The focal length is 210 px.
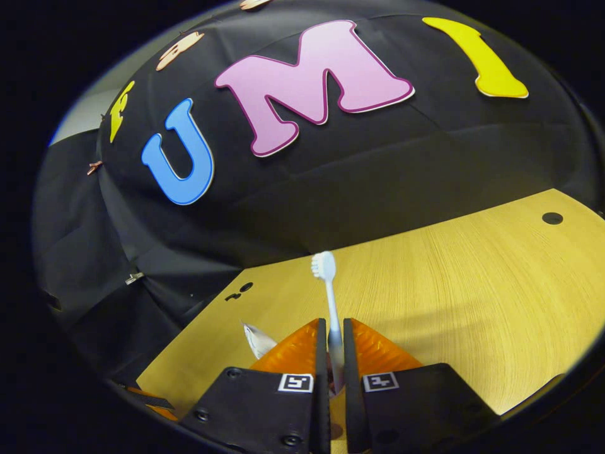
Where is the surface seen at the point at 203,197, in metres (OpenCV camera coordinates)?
(-0.294, -0.098, 0.540)

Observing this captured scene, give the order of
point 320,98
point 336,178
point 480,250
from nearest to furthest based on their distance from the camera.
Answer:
point 480,250, point 320,98, point 336,178

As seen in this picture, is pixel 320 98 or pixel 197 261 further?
pixel 197 261

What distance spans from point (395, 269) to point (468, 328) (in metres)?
0.19

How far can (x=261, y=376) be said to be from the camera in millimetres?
62

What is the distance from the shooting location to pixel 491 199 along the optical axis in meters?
0.29

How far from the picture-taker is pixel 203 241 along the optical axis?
663mm

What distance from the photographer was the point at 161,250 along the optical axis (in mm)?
694

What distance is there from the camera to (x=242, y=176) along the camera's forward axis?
1.529 feet

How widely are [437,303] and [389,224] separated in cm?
26.0

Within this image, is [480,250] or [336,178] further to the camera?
[336,178]

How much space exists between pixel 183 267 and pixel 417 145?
90.3 centimetres

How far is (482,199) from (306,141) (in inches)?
15.92

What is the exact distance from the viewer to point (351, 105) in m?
0.30

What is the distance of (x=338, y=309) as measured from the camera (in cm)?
29.8

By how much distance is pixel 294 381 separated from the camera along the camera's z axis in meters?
0.06

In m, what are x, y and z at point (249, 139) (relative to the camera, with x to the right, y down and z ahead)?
(-0.123, -0.219, 0.404)

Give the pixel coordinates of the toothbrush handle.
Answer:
[332, 302]
